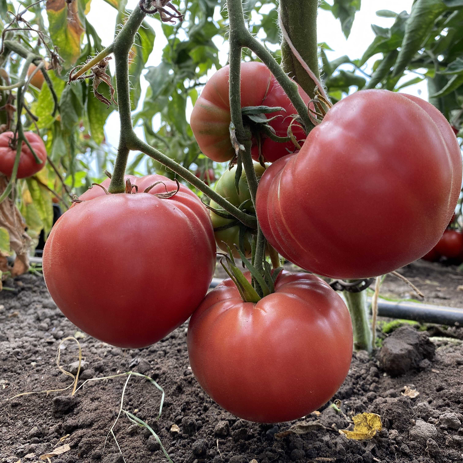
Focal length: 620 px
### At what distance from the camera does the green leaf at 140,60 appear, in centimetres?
60.4 centimetres

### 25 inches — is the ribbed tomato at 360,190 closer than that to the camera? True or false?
true

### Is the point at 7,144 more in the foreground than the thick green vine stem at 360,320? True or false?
false

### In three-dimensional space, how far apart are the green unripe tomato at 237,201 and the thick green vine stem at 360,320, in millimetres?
195 millimetres

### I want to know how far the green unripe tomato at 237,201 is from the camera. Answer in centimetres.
49.4 centimetres

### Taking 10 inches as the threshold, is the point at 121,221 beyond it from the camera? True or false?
true

